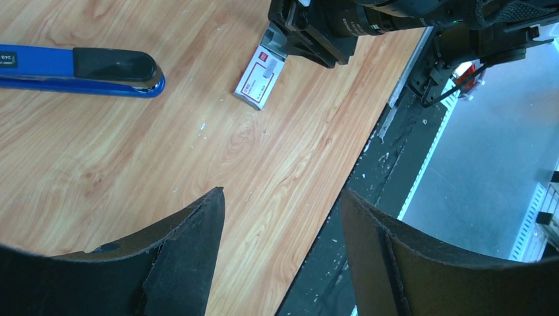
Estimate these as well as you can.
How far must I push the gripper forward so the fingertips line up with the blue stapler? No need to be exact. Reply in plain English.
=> 5 in more.
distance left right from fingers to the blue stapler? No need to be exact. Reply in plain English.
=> About 6 in to the left, I think.
